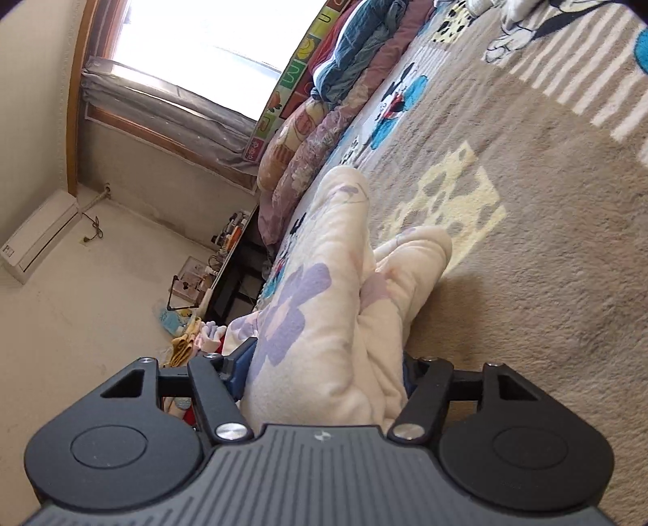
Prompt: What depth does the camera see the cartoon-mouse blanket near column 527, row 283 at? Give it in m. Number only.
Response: 0.12

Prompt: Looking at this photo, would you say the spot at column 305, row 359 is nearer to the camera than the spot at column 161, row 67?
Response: yes

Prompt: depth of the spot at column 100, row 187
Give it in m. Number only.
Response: 2.11

